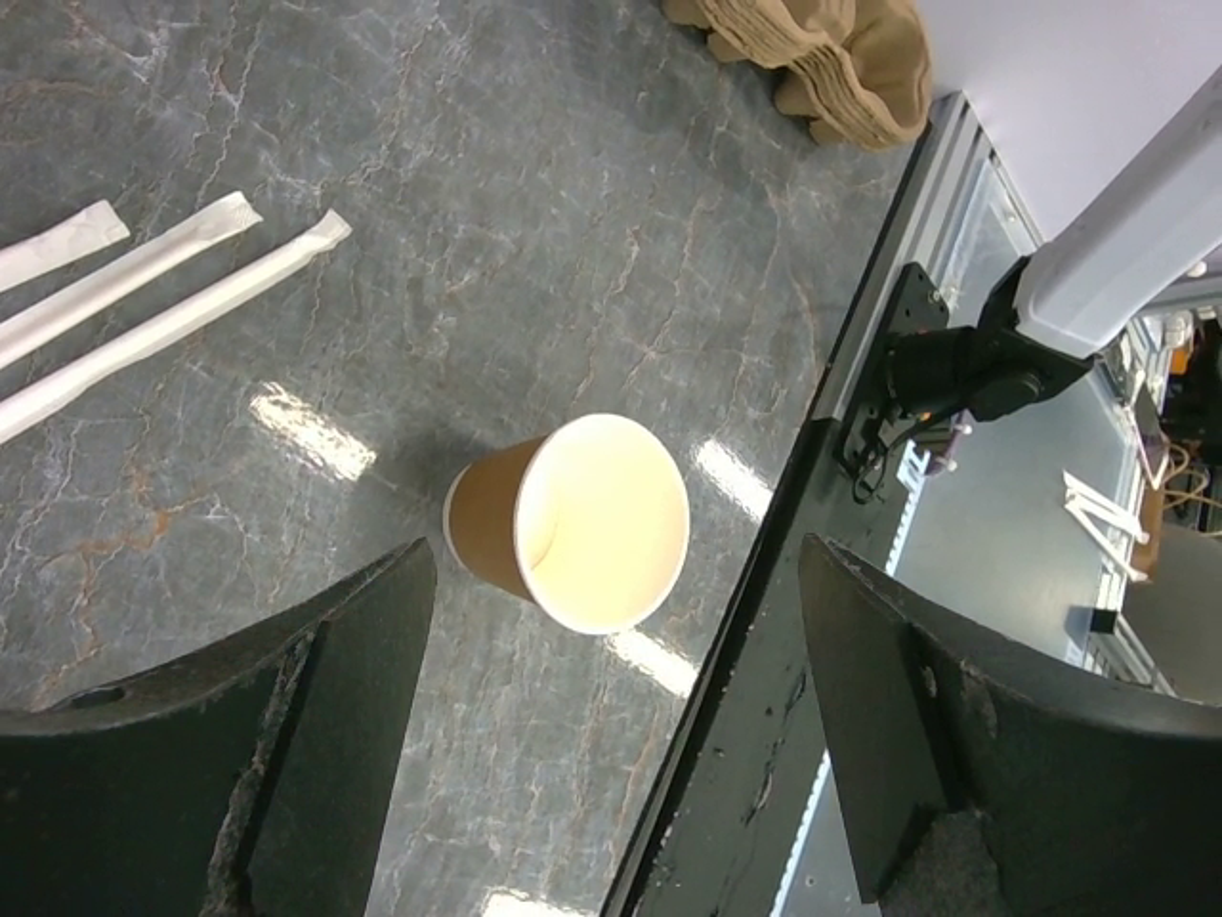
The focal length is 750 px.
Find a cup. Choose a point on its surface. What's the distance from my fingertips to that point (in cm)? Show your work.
Where the fingertips would meet: at (613, 554), depth: about 14.9 cm
Cup: at (569, 520), depth: about 38.2 cm
Forward = object depth - fingertip depth = 38.2 - 14.9 = 23.3 cm
Right of the fingertips: about -2.5 cm
Down from the fingertips: about 1.2 cm
Distance = sqrt(forward^2 + right^2 + down^2) = sqrt(23.3^2 + (-2.5)^2 + 1.2^2) = 23.5 cm
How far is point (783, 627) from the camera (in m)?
0.51
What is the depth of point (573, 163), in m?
0.41
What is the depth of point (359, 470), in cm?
33.4
